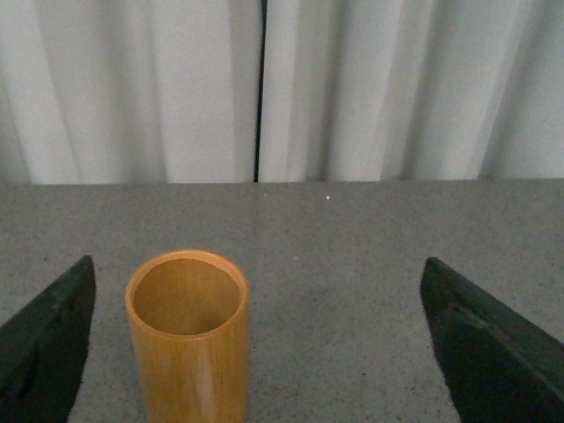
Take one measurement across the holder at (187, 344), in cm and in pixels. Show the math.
Real span ~ 7.3 cm
Opposite edges: (134, 347), (248, 347)
Apparent span = 248 - 134 = 114 px
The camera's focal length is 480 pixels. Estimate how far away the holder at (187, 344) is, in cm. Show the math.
Depth = focal length * real span / apparent span = 480 * 7.3 / 114 = 30.7 cm
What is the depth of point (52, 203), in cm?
62.9
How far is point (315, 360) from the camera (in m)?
0.41
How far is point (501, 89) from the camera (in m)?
0.59
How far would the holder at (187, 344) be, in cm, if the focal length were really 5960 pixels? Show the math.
Depth = focal length * real span / apparent span = 5960 * 7.3 / 114 = 381.6 cm
